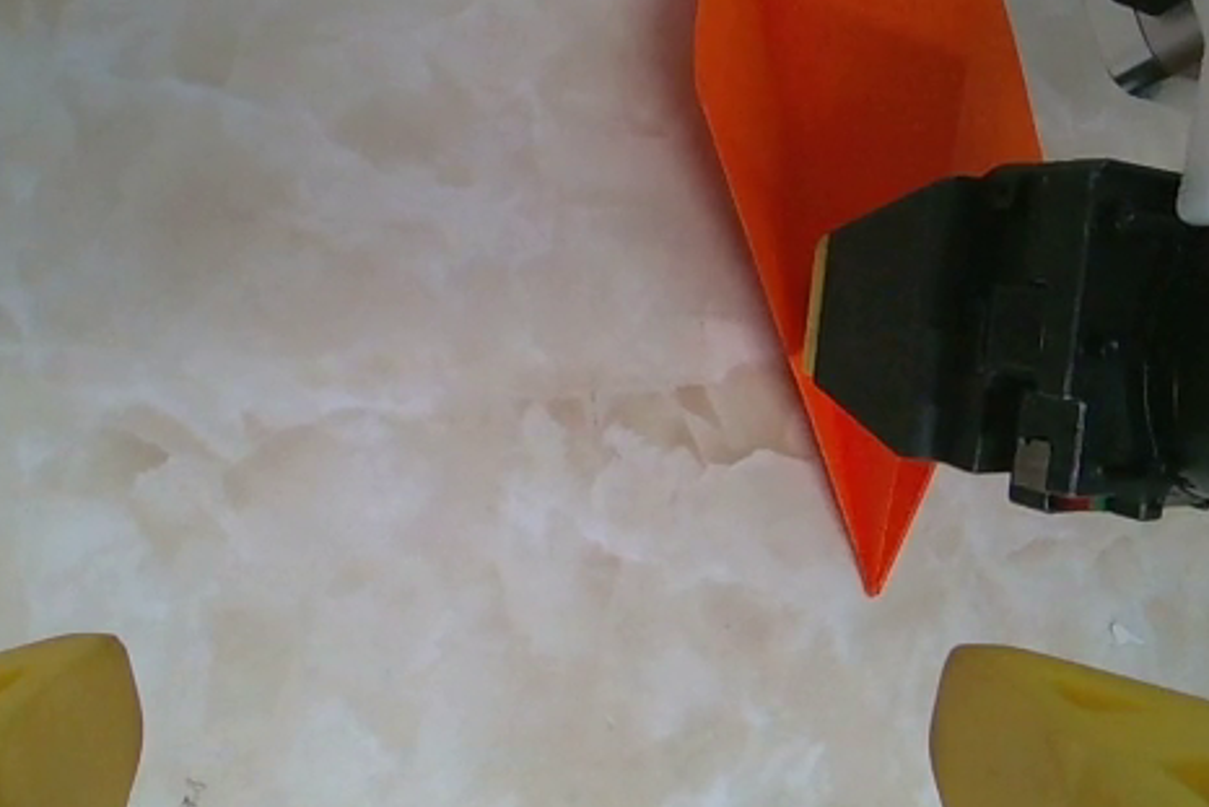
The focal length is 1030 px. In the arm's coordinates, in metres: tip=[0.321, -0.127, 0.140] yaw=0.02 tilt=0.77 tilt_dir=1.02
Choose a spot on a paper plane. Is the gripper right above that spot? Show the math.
Paper plane: at (857, 79)
Where the gripper would land: (237, 585)
Error right in the picture ≈ 0.152 m
Error up in the picture ≈ 0.130 m
Picture right, in the arm's axes = (cos(yaw), sin(yaw)) = (cos(0.02), sin(0.02)) = (1.000, 0.020)
Picture up, in the arm's axes = (-sin(yaw), cos(yaw)) = (-0.020, 1.000)
Move = error right × picture right + error up × picture up = 0.152 × (1.000, 0.020) + 0.130 × (-0.020, 1.000) = (0.149, 0.133) m
New position = tip + move = (0.321, -0.127) + (0.149, 0.133) = (0.470, 0.006) m
Length of the move = √(0.149² + 0.133²) = 0.200 m
Lined up (within 0.02 m)? 0.200 ≥ 0.02, so no
